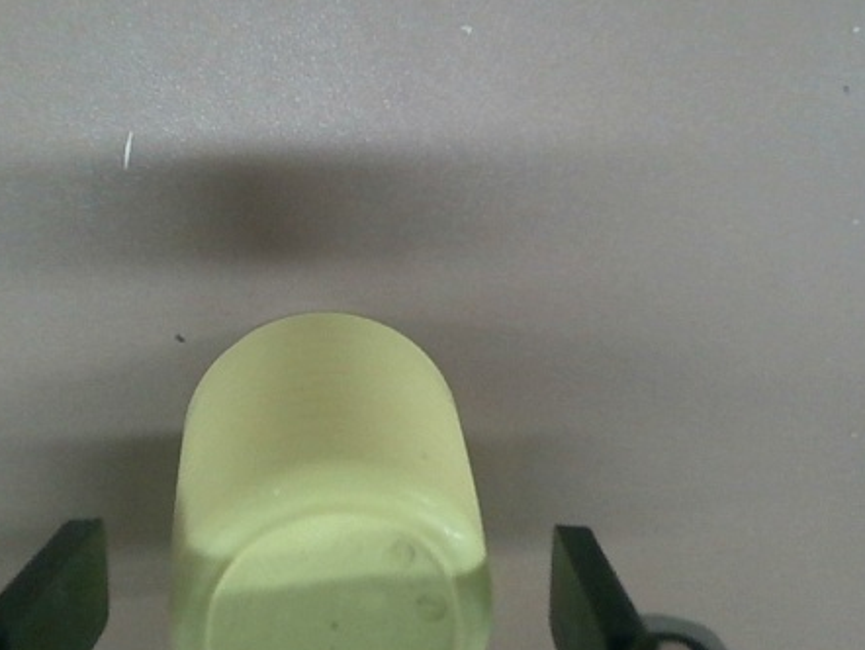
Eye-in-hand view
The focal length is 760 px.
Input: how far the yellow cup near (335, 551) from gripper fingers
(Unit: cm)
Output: ~4 cm.
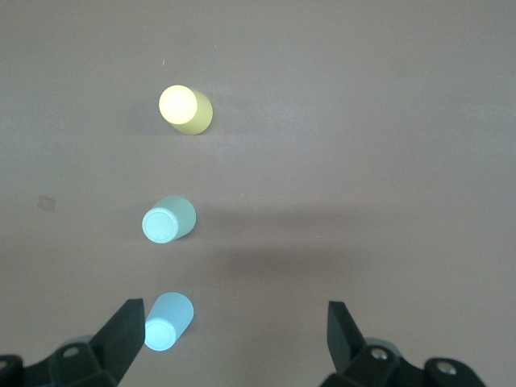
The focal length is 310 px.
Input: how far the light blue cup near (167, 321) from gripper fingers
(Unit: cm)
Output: ~38 cm.
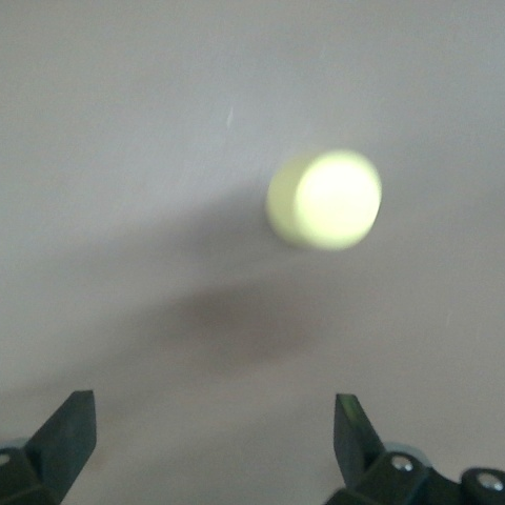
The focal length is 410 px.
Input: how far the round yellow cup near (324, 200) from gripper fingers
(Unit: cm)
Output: ~15 cm.
